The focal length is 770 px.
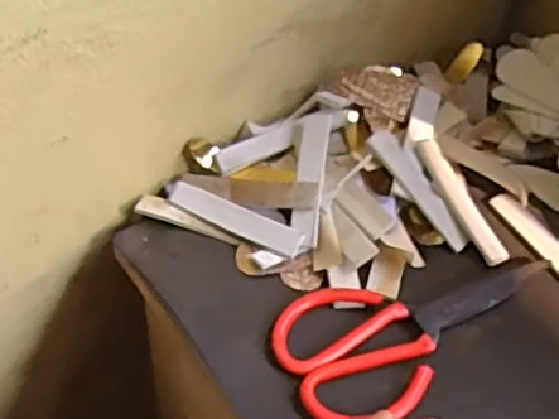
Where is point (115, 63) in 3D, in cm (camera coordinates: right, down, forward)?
(-10.5, -9.3, 48.8)

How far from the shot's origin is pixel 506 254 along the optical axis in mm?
574

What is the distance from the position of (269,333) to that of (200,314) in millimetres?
48

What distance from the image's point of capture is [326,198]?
566 millimetres

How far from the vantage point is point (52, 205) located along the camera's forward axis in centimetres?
53.5

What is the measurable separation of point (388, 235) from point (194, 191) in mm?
146

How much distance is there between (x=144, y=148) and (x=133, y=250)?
75 millimetres

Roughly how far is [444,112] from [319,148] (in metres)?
0.116

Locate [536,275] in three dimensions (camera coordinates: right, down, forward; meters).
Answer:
(0.183, 0.047, 0.561)

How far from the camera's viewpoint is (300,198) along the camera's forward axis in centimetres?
56.1

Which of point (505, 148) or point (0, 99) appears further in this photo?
point (505, 148)

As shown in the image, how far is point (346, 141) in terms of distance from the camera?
1.993ft

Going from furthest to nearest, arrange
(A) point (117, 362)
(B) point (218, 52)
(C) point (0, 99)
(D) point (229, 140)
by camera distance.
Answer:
(A) point (117, 362) > (D) point (229, 140) > (B) point (218, 52) > (C) point (0, 99)

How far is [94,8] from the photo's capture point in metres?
0.451

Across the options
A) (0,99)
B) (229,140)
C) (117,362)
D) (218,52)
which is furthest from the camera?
(117,362)

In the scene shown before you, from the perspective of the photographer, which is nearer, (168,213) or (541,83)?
(168,213)

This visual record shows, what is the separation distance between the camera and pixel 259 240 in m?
0.557

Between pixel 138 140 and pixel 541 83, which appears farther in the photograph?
pixel 541 83

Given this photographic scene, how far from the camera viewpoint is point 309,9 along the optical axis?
0.571 metres

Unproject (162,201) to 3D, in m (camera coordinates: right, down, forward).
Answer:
(-0.089, -0.006, 0.576)

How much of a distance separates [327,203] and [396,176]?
5.8 centimetres

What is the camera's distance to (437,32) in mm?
708

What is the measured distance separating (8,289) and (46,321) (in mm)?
58
